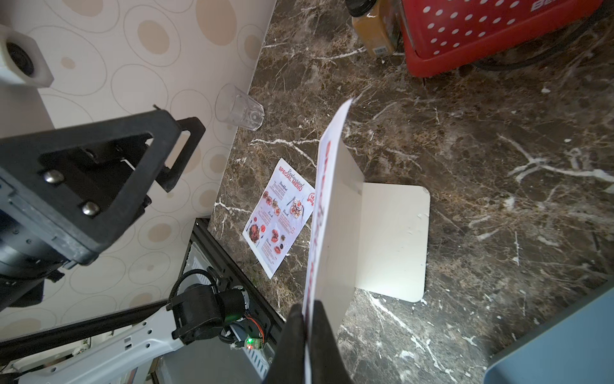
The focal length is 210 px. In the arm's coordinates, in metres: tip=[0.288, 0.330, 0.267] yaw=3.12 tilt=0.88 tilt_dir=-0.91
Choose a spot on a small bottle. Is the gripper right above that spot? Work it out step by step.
Small bottle: at (374, 15)
Spot straight below the gripper: (420, 259)
Error right in the image ≈ -0.015 m
Error up in the image ≈ 0.297 m
Image right, in the arm's axes = (cos(yaw), sin(yaw)) = (cos(3.12), sin(3.12)) = (-1.000, 0.022)
Image up, in the arm's axes = (-sin(yaw), cos(yaw)) = (-0.022, -1.000)
Move = error right × image right + error up × image up = -0.015 × (-1.000, 0.022) + 0.297 × (-0.022, -1.000) = (0.008, -0.297) m
New position = tip + move = (0.288, 0.330) + (0.008, -0.297) = (0.296, 0.033) m
Distance to move = √(0.008² + (-0.297)²) = 0.297 m
Lined up (within 0.02 m)? 0.297 ≥ 0.02, so no
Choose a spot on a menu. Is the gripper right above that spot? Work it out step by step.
Menu: at (284, 208)
Spot straight below the gripper: (420, 259)
Error right in the image ≈ -0.256 m
Error up in the image ≈ 0.078 m
Image right, in the arm's axes = (cos(yaw), sin(yaw)) = (cos(3.12), sin(3.12)) = (-1.000, 0.022)
Image up, in the arm's axes = (-sin(yaw), cos(yaw)) = (-0.022, -1.000)
Move = error right × image right + error up × image up = -0.256 × (-1.000, 0.022) + 0.078 × (-0.022, -1.000) = (0.254, -0.084) m
New position = tip + move = (0.288, 0.330) + (0.254, -0.084) = (0.542, 0.246) m
Distance to move = √(0.254² + (-0.084)²) = 0.268 m
Lined up (within 0.02 m)? 0.268 ≥ 0.02, so no
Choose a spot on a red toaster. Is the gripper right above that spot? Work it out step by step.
Red toaster: at (455, 32)
Spot straight below the gripper: (420, 259)
Error right in the image ≈ 0.066 m
Error up in the image ≈ 0.237 m
Image right, in the arm's axes = (cos(yaw), sin(yaw)) = (cos(3.12), sin(3.12)) = (-1.000, 0.022)
Image up, in the arm's axes = (-sin(yaw), cos(yaw)) = (-0.022, -1.000)
Move = error right × image right + error up × image up = 0.066 × (-1.000, 0.022) + 0.237 × (-0.022, -1.000) = (-0.071, -0.236) m
New position = tip + move = (0.288, 0.330) + (-0.071, -0.236) = (0.217, 0.094) m
Distance to move = √((-0.071)² + (-0.236)²) = 0.246 m
Lined up (within 0.02 m)? 0.246 ≥ 0.02, so no
